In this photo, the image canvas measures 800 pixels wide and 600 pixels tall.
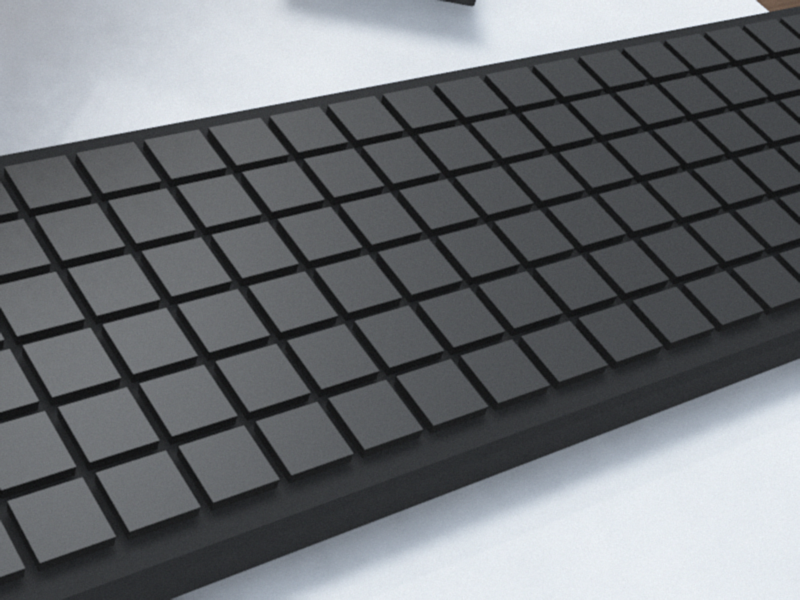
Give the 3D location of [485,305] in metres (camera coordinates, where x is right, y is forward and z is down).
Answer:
(0.022, 0.368, 0.001)

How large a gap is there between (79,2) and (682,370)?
21.5 cm

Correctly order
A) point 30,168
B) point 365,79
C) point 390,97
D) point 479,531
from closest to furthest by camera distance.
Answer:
point 479,531 < point 30,168 < point 390,97 < point 365,79

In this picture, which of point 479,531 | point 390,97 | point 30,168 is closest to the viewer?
point 479,531

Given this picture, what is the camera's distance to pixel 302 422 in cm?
32.1

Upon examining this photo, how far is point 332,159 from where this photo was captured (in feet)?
1.281

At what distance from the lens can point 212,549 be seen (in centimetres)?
29.6

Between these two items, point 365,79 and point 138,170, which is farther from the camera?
point 365,79

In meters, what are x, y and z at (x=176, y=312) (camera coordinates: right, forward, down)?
(-0.052, 0.339, 0.003)

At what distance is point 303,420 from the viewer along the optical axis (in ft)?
1.055

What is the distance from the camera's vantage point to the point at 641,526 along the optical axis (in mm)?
347

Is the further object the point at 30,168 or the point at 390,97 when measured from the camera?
the point at 390,97

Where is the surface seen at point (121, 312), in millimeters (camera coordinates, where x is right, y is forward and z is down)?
(-64, 333, 3)

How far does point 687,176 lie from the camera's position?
0.425 metres

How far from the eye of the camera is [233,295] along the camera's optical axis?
1.129ft

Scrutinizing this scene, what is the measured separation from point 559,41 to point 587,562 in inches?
8.61

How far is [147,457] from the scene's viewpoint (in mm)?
304

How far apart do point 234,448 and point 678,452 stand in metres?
0.120

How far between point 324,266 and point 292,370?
3.7 cm

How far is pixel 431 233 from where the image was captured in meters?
0.381

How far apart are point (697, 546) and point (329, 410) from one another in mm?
95

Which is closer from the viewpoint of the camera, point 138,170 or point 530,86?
point 138,170

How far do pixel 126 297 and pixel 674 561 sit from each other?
0.143 meters
